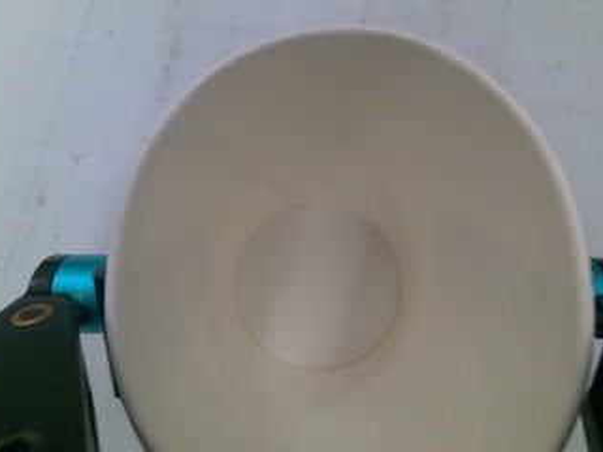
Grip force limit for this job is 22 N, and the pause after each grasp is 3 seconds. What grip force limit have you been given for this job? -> 22 N
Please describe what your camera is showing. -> I'm looking down into an empty white cup between black and teal gripper parts, with a pale, scuffed surface behind it.
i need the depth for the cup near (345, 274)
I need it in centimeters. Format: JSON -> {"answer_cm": 11.7}
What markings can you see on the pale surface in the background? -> Faint scuffs and small dark smudges
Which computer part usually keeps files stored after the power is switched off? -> The storage drive, such as an SSD
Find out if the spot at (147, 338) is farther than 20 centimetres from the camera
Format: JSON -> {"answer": false}
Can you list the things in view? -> A white cup, gripper parts, a pale surface
